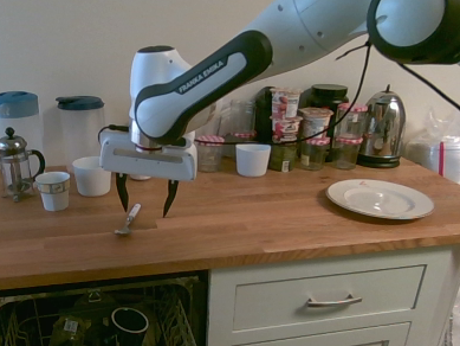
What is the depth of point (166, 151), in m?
0.93
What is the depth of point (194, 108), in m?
0.73
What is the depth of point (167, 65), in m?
0.83
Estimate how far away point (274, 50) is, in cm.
66.0
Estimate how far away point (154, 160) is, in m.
0.95
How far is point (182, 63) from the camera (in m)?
0.84
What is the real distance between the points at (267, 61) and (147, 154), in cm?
35.2
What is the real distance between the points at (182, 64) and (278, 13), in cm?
22.1
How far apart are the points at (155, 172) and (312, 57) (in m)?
0.40
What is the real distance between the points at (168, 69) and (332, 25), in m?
0.30
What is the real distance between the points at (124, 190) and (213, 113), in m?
0.27
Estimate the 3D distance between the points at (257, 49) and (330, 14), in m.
0.10
